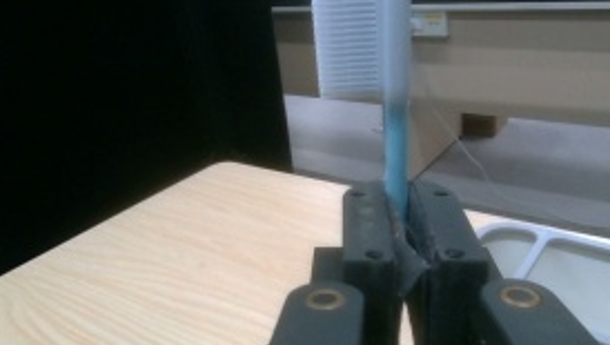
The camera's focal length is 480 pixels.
<question>For the log: distance between the surface at (74, 323) and the surface at (591, 38)?</question>
<answer>1.44 metres</answer>
<question>For the log: distance between the surface at (230, 132) and the surface at (348, 139)?</question>
<answer>0.94 metres</answer>
<question>For the log: distance between the surface at (7, 223) and the surface at (562, 257)?</question>
<answer>1.27 metres</answer>
<question>Looking at this photo, what's the depth of the surface at (348, 139)?</question>
<answer>2.44 metres</answer>
<question>The surface at (74, 323) or the surface at (352, 234): which one is farther away from the camera?</question>
<answer>the surface at (74, 323)</answer>
<question>Guess how far the surface at (7, 223) is from the lens.</question>
<answer>1.21 metres</answer>
